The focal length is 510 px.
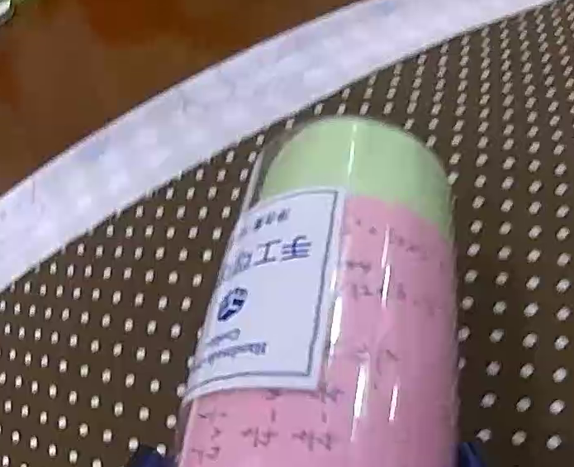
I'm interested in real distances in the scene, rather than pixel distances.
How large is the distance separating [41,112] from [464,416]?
0.343 m

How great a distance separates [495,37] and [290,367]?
0.842 ft

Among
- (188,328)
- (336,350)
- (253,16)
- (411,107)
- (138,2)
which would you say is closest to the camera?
(336,350)

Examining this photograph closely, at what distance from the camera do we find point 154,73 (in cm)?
32.3

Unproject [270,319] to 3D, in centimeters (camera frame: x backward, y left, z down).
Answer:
(-10.4, 0.3, 1.8)

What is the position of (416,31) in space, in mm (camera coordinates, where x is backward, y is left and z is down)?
(-284, -76, -124)

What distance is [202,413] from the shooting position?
9.8 cm

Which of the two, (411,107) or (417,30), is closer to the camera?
(411,107)

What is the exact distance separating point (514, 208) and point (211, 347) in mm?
140

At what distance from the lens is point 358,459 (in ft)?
0.275

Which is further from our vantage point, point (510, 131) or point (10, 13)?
point (10, 13)

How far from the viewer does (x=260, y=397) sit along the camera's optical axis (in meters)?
0.093

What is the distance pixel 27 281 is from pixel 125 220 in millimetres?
60

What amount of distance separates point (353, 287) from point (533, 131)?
16.2 cm

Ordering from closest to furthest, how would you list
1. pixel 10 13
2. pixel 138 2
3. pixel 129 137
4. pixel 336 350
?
1. pixel 336 350
2. pixel 129 137
3. pixel 138 2
4. pixel 10 13

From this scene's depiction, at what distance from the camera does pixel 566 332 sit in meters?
0.155

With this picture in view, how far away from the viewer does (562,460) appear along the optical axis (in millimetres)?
130

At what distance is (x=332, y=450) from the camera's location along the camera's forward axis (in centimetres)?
8.4

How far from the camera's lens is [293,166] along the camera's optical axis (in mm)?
135

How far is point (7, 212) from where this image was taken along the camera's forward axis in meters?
0.273

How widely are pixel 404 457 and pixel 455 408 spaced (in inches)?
0.97

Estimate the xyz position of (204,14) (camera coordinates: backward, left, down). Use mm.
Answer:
(-368, 64, -172)

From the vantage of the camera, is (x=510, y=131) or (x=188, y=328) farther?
(x=510, y=131)
